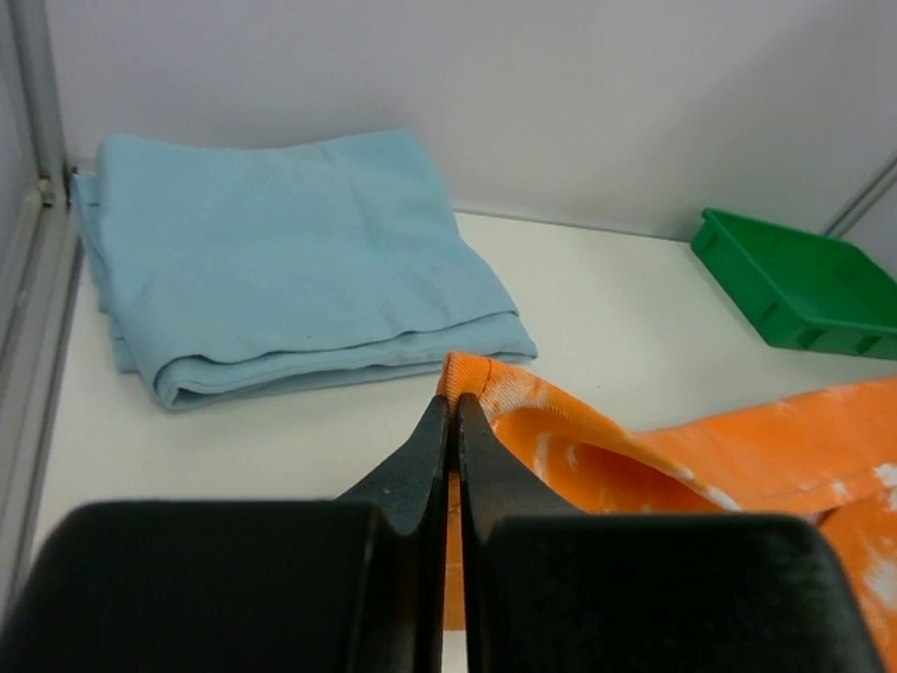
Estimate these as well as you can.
[request] Where would the cloth @ [257, 272] land, bottom or top, once the image is given a quarter-turn clockwise?
[reply] Top
[request] Viewed in portrait after an anticlockwise quarter-turn, does the cloth @ [257, 272] lie toward the top or bottom?
[reply] Bottom
